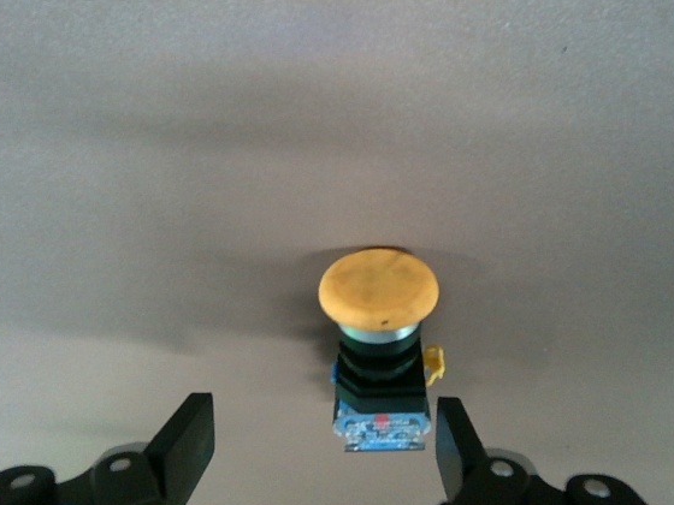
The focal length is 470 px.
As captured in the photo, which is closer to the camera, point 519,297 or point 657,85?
point 657,85

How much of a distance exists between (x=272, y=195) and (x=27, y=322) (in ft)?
0.395

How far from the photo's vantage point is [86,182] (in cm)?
15.8

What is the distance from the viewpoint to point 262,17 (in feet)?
0.420

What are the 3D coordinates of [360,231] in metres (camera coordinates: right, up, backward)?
(0.008, 0.007, -0.161)

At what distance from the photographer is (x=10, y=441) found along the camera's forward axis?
235mm

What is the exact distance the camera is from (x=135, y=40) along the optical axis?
0.437 ft

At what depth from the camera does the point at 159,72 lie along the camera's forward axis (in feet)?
0.451

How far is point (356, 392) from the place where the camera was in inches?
6.33

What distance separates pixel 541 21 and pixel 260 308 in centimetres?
13.3

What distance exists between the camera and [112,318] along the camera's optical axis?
18.8 centimetres

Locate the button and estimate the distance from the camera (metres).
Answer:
(378, 339), 0.146 metres

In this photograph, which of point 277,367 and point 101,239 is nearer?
point 101,239

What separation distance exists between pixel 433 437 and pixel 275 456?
0.257ft

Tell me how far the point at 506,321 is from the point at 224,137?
0.122 meters

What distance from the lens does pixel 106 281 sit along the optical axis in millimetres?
179

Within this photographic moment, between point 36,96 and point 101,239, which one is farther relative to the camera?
point 101,239

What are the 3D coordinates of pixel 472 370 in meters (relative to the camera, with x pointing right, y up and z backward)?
(0.056, -0.049, -0.192)
